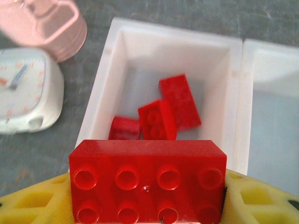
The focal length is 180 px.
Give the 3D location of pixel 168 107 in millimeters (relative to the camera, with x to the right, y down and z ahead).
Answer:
(23, -5, 201)

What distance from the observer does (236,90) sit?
0.500ft

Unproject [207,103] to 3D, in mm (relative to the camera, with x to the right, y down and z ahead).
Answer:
(66, -10, 201)

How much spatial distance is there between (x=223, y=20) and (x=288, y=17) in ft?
0.307

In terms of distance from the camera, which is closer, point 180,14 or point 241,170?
point 241,170

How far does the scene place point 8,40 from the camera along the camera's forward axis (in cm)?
25.2

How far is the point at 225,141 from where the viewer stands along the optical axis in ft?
0.468

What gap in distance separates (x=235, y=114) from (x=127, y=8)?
0.710 feet

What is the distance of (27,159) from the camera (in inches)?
8.46

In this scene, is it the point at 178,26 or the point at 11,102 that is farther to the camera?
the point at 178,26

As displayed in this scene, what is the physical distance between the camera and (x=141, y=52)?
7.80 inches

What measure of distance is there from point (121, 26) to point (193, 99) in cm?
10.6

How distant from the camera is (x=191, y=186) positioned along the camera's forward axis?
0.064 m

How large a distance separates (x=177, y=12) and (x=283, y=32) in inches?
5.95

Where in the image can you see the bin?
(99, 99)

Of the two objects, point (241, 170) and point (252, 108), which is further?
point (252, 108)

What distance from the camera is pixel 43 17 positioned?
16.9 cm

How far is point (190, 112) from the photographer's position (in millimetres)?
204
